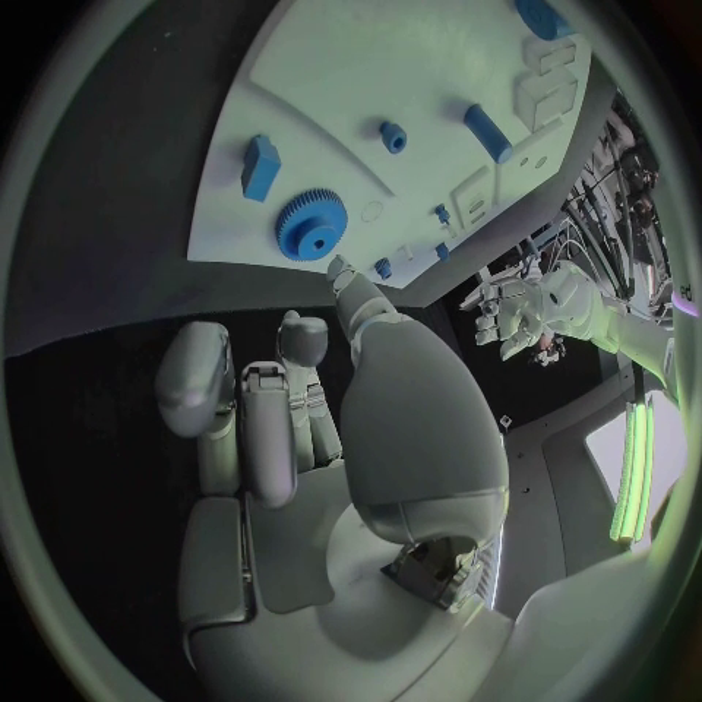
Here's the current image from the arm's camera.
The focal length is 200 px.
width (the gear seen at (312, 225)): 56 mm
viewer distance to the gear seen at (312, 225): 131 mm
